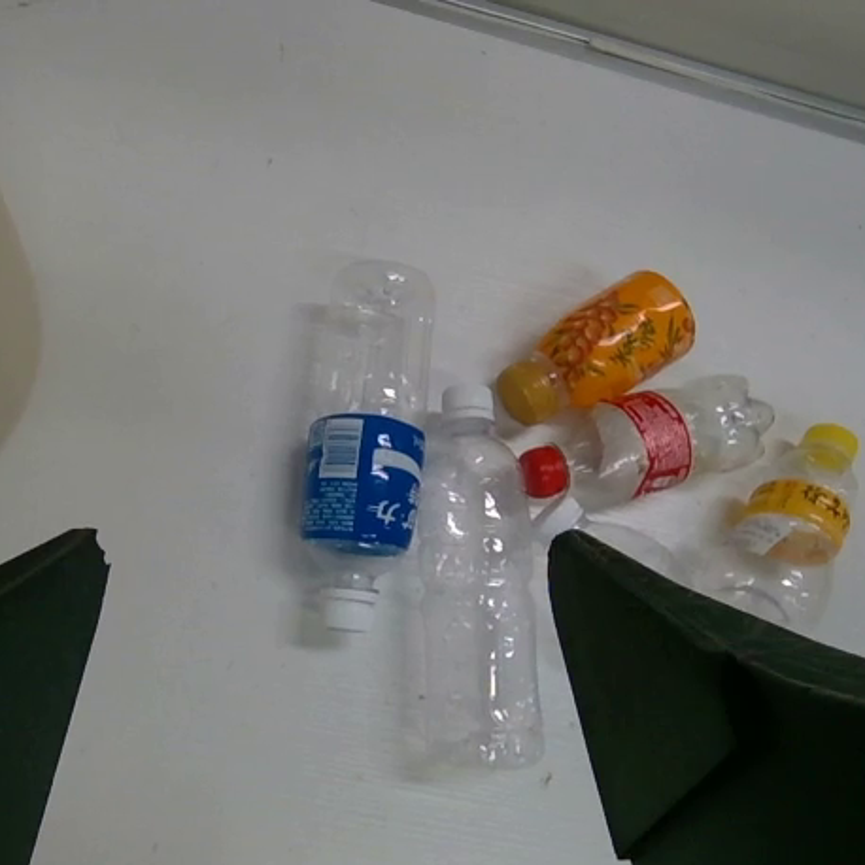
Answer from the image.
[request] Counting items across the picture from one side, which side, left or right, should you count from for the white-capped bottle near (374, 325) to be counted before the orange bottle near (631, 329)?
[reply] Left
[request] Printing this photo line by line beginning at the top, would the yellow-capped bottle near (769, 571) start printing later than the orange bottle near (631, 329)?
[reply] Yes
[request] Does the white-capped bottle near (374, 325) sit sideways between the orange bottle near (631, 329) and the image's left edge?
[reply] Yes
